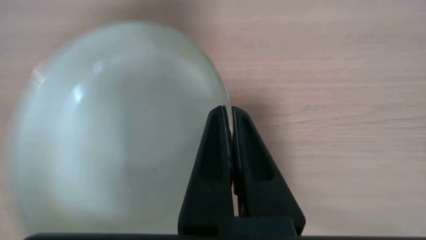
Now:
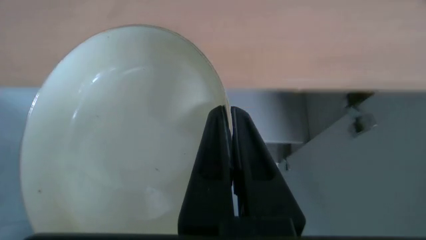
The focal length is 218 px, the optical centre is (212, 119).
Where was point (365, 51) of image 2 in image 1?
out of view
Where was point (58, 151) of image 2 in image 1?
out of view
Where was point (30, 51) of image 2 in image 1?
out of view
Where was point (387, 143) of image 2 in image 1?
out of view
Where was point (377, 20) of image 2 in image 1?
out of view
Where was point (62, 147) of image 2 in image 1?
out of view
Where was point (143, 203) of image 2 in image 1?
out of view
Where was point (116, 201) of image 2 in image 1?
out of view
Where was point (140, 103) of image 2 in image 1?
out of view
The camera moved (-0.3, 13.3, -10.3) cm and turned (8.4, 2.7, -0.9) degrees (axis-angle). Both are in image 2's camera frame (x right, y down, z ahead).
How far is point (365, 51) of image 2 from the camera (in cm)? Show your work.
Same point in image 1: out of view, so can't triangulate
Depth ≈ 24.9 cm
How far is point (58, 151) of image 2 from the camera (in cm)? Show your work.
Same point in image 1: out of view, so can't triangulate
Depth ≈ 17.7 cm
